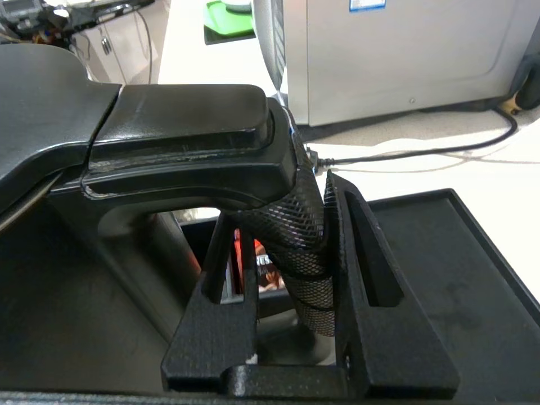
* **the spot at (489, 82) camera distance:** 53.6 centimeters
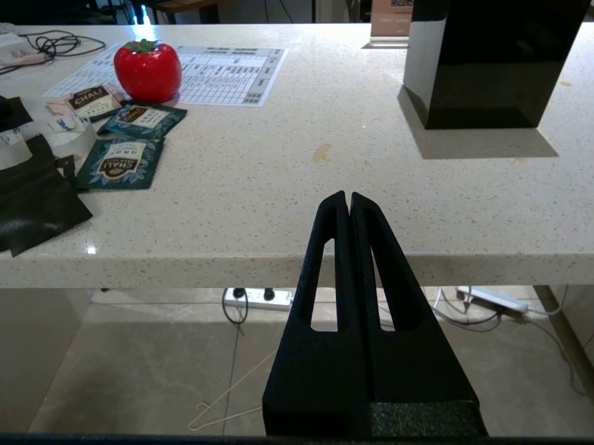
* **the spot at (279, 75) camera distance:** 59.0 centimeters
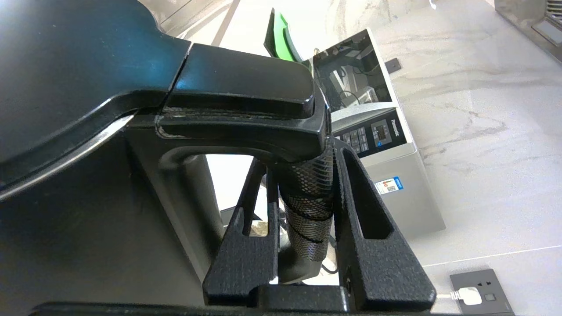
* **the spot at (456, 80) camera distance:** 97.3 centimeters
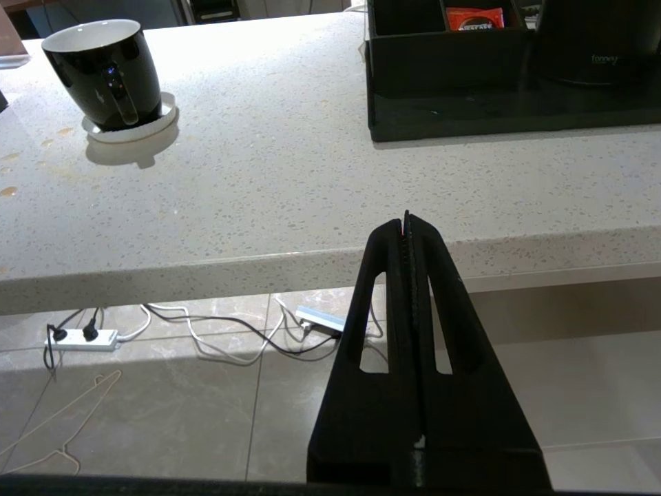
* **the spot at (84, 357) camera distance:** 135.4 centimeters
